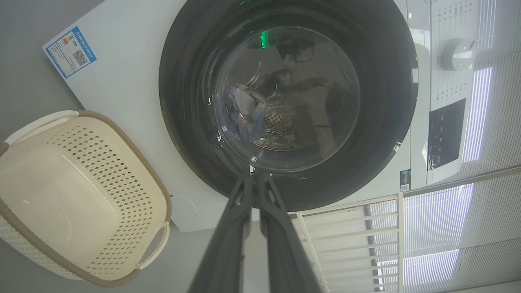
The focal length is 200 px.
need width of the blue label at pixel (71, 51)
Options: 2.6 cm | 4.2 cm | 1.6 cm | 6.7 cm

6.7 cm

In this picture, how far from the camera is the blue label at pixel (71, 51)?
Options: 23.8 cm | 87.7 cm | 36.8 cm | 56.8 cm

36.8 cm

